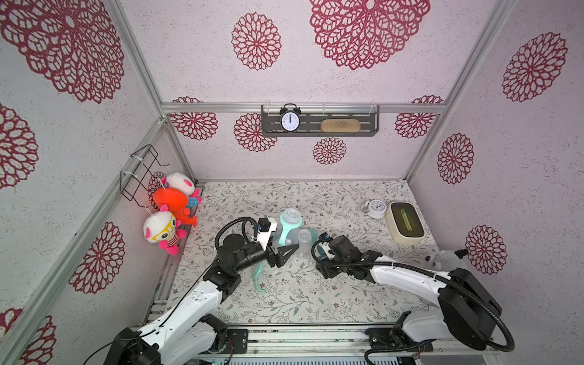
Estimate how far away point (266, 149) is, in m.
1.14
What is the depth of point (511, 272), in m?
0.70
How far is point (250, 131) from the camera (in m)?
1.05
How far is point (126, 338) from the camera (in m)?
0.42
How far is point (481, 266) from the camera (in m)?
0.81
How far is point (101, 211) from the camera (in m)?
0.64
